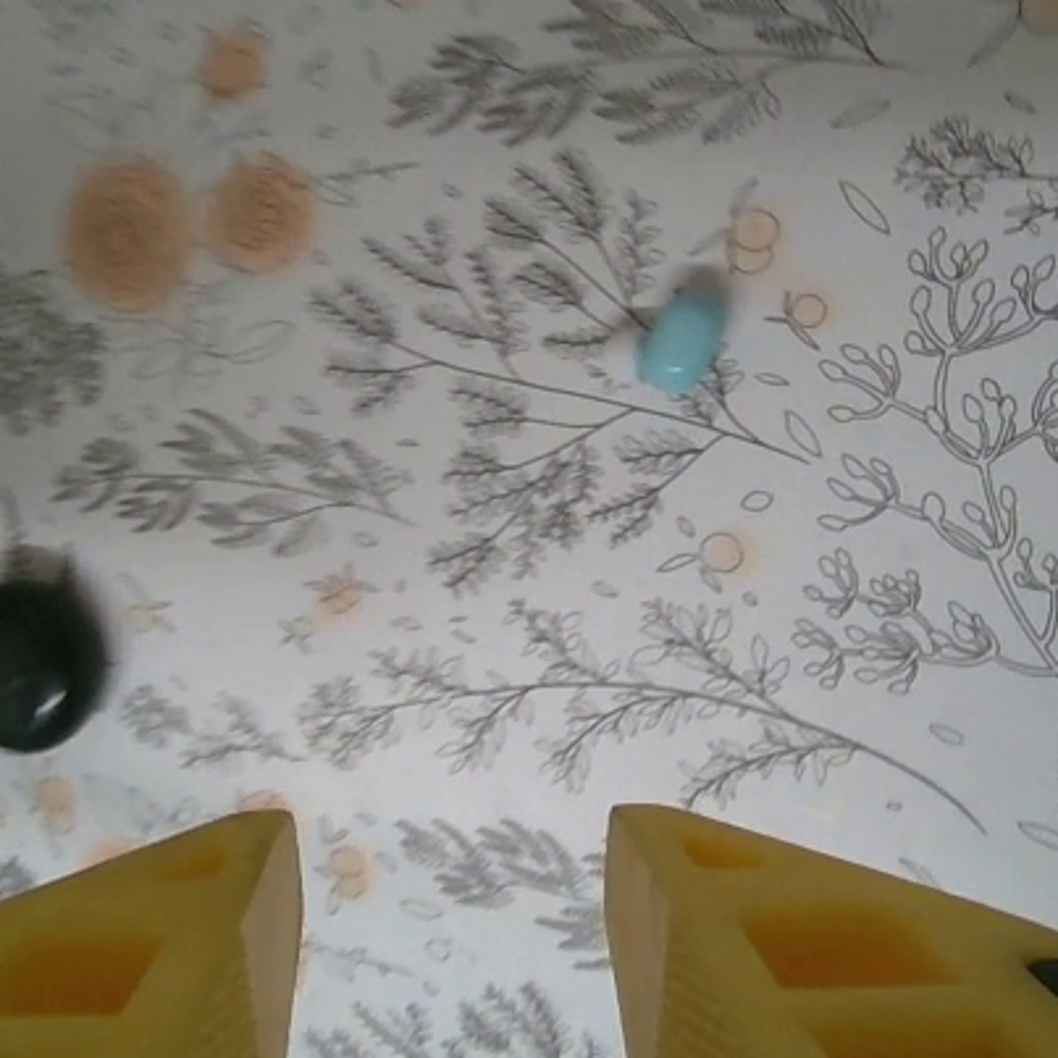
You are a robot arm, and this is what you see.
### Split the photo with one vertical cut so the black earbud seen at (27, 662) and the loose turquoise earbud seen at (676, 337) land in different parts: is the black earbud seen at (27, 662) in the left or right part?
Left

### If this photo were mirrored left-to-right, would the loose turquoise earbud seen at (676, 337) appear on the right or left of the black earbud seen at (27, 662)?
Left

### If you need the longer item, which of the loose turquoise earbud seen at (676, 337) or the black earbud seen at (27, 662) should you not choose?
The loose turquoise earbud

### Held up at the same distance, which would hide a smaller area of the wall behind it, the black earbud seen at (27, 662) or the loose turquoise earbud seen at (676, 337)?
The loose turquoise earbud

